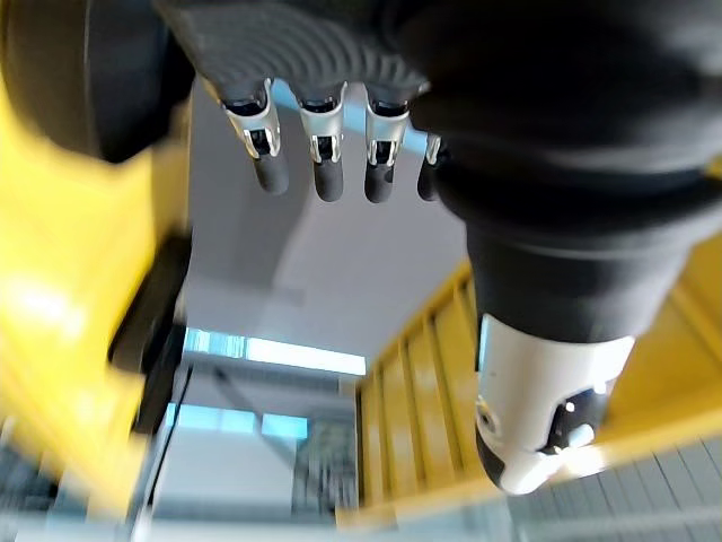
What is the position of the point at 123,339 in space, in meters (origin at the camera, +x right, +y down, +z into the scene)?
(-0.292, 0.072, 0.404)

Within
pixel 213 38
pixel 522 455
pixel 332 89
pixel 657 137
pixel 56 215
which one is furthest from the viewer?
pixel 56 215

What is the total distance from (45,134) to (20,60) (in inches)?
1.86

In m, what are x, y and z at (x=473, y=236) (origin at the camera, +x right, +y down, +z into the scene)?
(0.022, -0.009, 0.073)

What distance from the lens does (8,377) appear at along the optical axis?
0.274 metres

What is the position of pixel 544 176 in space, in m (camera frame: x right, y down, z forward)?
(0.028, -0.017, 0.056)

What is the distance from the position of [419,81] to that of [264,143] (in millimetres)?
119

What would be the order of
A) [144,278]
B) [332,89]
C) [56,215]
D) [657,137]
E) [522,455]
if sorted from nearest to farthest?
[657,137], [522,455], [332,89], [56,215], [144,278]

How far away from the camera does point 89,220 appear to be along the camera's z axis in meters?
0.307

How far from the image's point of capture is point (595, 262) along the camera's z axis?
3.32 inches

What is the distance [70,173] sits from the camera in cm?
26.2

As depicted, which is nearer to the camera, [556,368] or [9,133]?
[556,368]

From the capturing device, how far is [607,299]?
9.0 cm

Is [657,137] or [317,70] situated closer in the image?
[657,137]

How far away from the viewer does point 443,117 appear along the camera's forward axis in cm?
5.7

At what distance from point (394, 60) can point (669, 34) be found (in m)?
0.044

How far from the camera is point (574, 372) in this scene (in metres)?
0.075

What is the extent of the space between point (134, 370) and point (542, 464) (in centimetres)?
48.1

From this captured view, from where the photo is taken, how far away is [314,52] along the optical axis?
0.068 meters

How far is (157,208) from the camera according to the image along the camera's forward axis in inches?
17.56

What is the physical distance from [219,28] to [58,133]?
234 millimetres

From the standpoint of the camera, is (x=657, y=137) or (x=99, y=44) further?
(x=99, y=44)

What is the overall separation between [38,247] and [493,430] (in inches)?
12.94
